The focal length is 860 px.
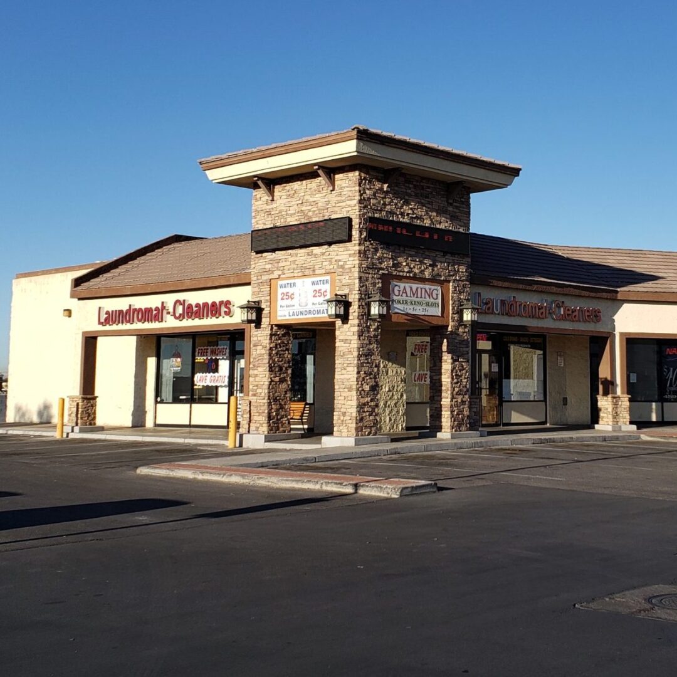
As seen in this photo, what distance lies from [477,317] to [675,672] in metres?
18.1

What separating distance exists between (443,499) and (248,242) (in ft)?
57.0

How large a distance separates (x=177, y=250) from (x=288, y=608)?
25531mm

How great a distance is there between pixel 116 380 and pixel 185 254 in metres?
4.88

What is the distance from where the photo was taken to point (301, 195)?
70.9 ft

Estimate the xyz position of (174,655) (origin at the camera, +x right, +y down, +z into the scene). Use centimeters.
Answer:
(-102, 197, 536)

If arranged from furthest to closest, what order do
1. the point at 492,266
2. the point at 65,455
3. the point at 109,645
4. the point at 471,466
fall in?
the point at 492,266 → the point at 65,455 → the point at 471,466 → the point at 109,645

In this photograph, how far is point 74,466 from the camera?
17625mm

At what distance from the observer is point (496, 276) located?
2394cm

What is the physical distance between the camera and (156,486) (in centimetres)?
1420

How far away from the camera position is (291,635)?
5.76 m

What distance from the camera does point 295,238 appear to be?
846 inches

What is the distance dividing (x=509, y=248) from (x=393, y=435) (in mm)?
8361

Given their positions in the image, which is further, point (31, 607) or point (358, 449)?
point (358, 449)

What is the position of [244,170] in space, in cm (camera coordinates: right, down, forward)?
(-239, -427, 2184)

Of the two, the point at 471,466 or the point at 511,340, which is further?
the point at 511,340

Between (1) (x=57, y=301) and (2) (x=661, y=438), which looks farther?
(1) (x=57, y=301)

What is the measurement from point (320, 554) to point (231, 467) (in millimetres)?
7729

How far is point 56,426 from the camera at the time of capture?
2916cm

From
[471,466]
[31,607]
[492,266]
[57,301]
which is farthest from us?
[57,301]

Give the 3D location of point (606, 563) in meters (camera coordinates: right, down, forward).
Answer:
(2.50, 2.10, 8.04)

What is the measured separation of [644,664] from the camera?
202 inches

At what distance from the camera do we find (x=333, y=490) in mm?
13414
